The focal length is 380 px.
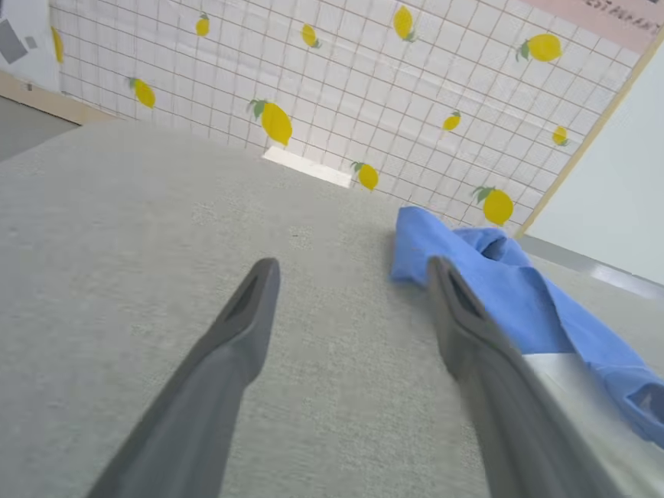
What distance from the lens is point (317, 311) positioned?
262 millimetres

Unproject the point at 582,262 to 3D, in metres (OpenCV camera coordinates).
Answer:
(0.809, 0.041, 1.176)

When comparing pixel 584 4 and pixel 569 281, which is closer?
pixel 569 281

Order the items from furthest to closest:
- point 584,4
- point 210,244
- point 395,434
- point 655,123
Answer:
point 655,123, point 584,4, point 210,244, point 395,434

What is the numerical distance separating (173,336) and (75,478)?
79 millimetres

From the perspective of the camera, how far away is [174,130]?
42.2 centimetres

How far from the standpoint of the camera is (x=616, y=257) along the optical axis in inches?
45.26

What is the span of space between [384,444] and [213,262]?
164 mm

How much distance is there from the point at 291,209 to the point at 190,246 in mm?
107

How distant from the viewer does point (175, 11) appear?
31.01 inches

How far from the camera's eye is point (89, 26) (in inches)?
32.90

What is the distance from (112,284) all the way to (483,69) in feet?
2.614

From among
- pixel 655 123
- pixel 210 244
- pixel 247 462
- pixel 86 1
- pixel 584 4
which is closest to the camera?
pixel 247 462

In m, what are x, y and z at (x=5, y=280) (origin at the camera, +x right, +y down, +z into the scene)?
(-0.196, 0.019, 0.220)

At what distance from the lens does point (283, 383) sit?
214mm

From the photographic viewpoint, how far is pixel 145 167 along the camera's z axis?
347mm

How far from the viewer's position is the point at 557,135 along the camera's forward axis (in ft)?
2.639

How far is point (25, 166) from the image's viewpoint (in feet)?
1.029

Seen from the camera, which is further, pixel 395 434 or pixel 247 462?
pixel 395 434

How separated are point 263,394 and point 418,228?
19.4 cm

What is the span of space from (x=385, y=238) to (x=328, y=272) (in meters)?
0.091

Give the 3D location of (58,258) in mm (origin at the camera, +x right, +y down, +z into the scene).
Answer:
(-178, 6, 240)

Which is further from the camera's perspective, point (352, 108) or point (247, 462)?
point (352, 108)
